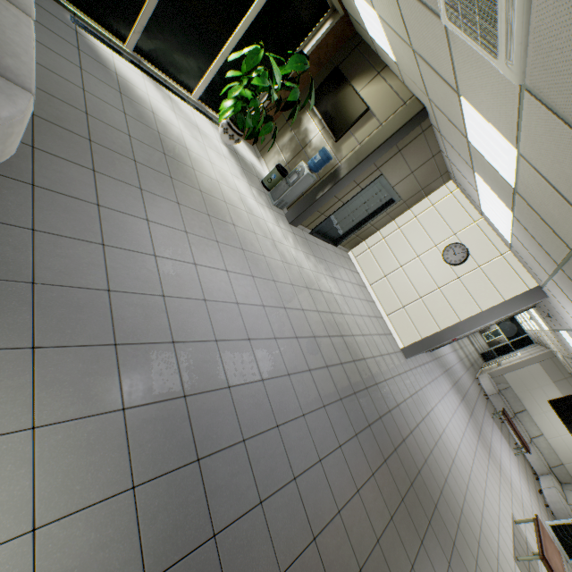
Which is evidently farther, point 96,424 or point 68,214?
point 68,214

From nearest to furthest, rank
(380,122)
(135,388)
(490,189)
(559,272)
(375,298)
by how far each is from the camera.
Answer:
(135,388)
(559,272)
(490,189)
(380,122)
(375,298)

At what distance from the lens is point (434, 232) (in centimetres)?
754

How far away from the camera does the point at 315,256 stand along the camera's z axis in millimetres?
6656

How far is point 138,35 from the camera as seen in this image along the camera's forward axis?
4.99m

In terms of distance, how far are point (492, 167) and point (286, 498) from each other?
186 inches

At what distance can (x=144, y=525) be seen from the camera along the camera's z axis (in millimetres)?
1800

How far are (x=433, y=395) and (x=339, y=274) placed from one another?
4.19 metres

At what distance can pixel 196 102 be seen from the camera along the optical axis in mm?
6164

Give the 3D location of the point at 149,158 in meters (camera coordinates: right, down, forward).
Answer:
(-1.86, -1.74, 3.91)

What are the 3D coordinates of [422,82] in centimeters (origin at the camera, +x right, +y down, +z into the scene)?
(202, -302, 425)

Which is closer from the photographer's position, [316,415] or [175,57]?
[316,415]

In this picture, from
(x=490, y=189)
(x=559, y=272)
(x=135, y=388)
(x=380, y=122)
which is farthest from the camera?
(x=380, y=122)

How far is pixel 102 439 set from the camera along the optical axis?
1876mm

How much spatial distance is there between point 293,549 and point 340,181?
566 centimetres

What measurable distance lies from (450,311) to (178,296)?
21.8ft

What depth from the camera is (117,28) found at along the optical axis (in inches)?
192

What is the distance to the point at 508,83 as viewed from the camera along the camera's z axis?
7.41 feet

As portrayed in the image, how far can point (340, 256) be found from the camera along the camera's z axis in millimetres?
8164

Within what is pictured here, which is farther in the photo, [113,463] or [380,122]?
[380,122]

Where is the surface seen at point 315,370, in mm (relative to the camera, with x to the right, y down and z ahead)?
(420, 1220, 4133)

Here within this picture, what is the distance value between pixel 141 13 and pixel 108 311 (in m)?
5.45

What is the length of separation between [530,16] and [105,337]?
11.3 ft
